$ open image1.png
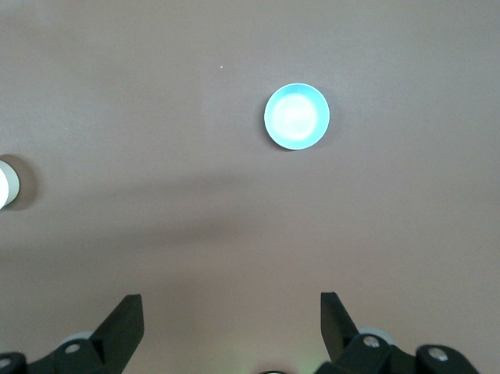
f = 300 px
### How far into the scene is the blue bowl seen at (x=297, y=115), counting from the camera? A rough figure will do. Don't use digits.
Sixty centimetres

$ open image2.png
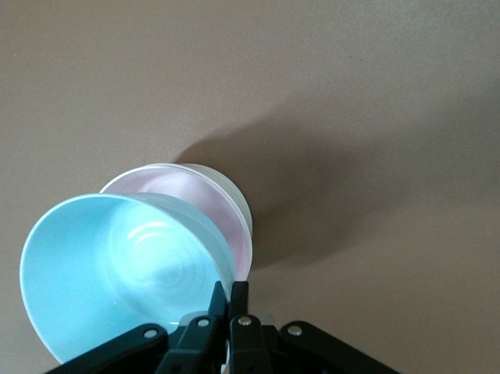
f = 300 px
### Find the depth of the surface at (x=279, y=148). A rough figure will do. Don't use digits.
Twenty-three centimetres

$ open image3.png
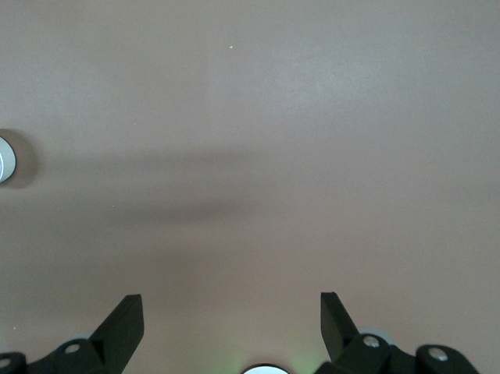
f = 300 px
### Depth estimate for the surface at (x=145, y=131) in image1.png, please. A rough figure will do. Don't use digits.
Sixty-one centimetres

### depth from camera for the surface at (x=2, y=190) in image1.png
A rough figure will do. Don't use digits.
Fifty-nine centimetres

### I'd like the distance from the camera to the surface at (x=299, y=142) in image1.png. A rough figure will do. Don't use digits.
Sixty centimetres

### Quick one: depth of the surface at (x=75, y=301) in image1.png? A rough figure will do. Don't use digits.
Sixty-nine centimetres

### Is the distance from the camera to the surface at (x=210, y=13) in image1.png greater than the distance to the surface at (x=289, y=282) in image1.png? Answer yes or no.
No

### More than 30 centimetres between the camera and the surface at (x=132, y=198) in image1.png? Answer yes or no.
Yes

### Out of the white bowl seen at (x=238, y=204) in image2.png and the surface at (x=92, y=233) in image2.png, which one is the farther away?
The white bowl seen at (x=238, y=204) in image2.png

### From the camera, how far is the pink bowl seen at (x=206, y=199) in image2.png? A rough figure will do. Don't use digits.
Twenty-three centimetres

